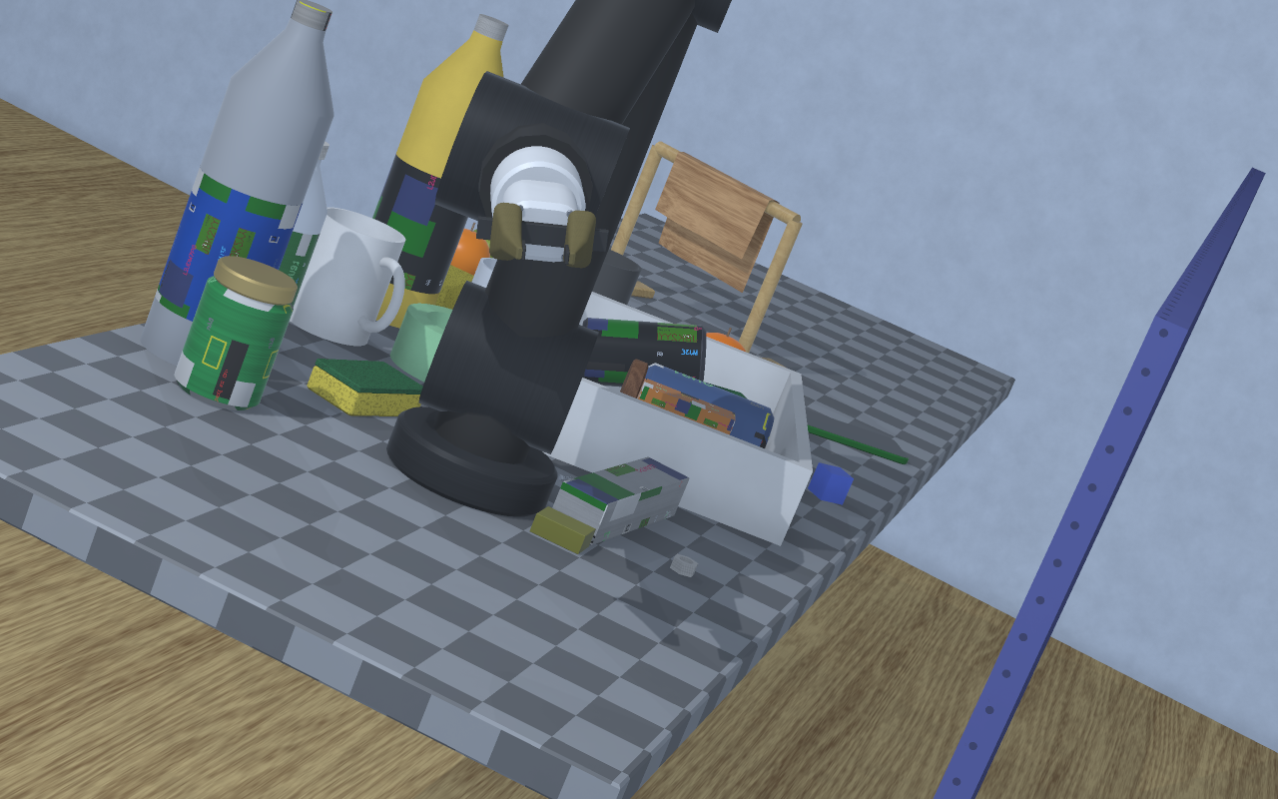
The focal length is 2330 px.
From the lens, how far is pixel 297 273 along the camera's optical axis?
202.3cm

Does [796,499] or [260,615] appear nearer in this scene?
[260,615]

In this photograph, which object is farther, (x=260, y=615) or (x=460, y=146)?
(x=460, y=146)

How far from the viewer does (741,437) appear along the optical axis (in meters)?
2.184

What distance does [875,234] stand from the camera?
15.812 ft

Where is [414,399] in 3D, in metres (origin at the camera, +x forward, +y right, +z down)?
(2.010, -0.194, 0.000)

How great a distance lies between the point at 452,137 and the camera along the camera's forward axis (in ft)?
7.332

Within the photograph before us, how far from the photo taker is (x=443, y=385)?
184.2 cm

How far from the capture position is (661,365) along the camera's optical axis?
2271 mm

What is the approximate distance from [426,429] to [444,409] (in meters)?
0.022

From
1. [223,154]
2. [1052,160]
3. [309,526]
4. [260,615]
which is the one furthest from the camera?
[1052,160]

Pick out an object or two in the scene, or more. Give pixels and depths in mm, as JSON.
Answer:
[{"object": "nut", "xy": [684, 565], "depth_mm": 1890}, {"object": "phone", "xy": [855, 437], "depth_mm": 2556}]

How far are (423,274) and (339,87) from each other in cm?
311.1

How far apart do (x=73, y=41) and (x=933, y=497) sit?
2357mm

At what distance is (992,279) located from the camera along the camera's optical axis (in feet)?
15.513

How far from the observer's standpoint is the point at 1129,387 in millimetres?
1317

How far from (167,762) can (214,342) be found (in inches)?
42.49

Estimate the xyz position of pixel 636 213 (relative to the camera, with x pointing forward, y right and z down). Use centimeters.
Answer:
(279.9, -0.3, -22.4)
